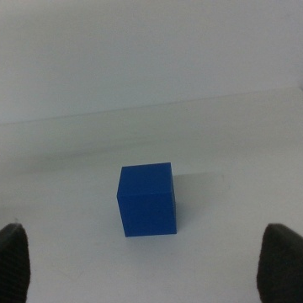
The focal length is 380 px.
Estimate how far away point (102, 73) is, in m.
0.624
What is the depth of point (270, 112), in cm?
55.5
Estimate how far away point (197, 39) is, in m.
0.587
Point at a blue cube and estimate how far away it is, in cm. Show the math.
Location: (147, 199)
Opposite edges: (142, 165), (149, 234)
Span in pixels = sqrt((149 - 142)^2 + (234 - 165)^2) = 69 px
Physical span ≈ 6.6 cm
Depth = focal length * physical span / span in pixels = 380 * 6.6 / 69 = 36.3 cm
